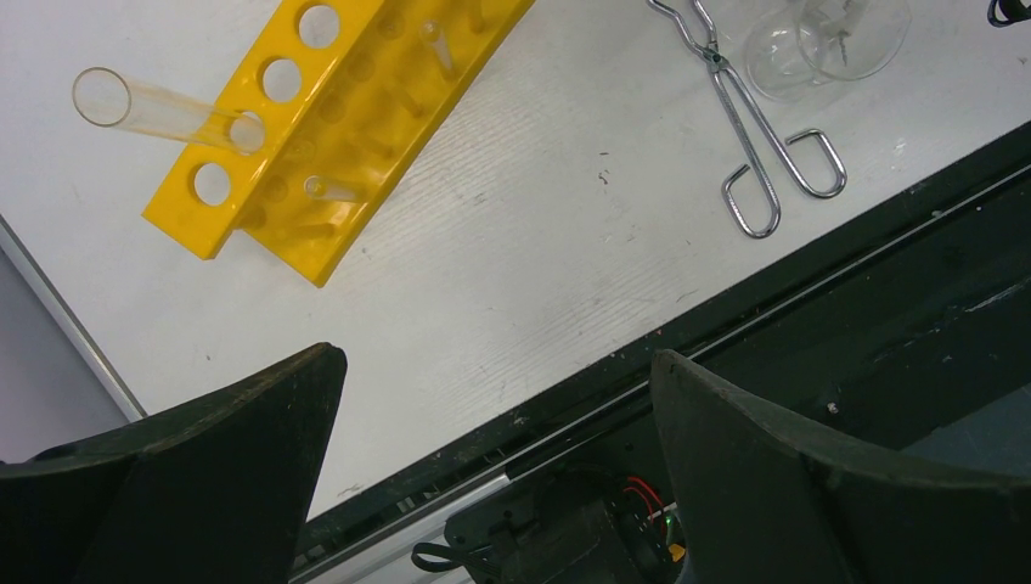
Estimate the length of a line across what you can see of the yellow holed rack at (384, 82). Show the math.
Real span: about 11.3 cm
Edges: (253, 46), (410, 162)
Span in the image = sqrt((410 - 253)^2 + (162 - 46)^2) = 195 px
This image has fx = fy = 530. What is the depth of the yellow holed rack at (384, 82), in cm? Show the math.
Depth = focal length * real span / span in the image = 530 * 11.3 / 195 = 30.7 cm
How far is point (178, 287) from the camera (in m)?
0.364
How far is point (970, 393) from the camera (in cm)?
36.9
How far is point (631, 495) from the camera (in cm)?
37.0
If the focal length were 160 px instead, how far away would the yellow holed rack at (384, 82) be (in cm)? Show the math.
Depth = focal length * real span / span in the image = 160 * 11.3 / 195 = 9.3 cm
